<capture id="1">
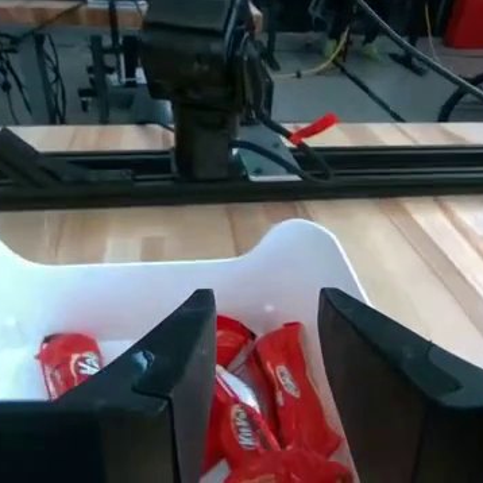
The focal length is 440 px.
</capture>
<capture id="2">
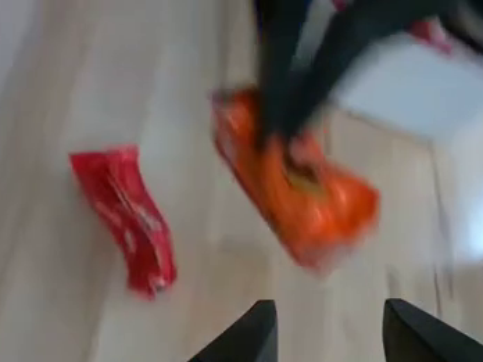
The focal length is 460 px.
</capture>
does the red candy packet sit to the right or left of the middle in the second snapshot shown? left
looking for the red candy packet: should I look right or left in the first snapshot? left
